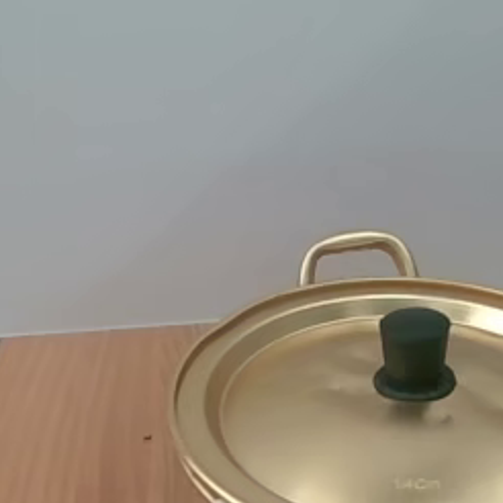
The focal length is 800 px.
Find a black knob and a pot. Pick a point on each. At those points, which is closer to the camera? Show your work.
Black knob: at (414, 354), depth ≈ 26.1 cm
Pot: at (432, 499), depth ≈ 23.2 cm
Compare the depths: 23.2 < 26.1
Closer to the camera: pot
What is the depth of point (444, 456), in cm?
24.4
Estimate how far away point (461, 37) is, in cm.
40.8
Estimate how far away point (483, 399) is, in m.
0.267
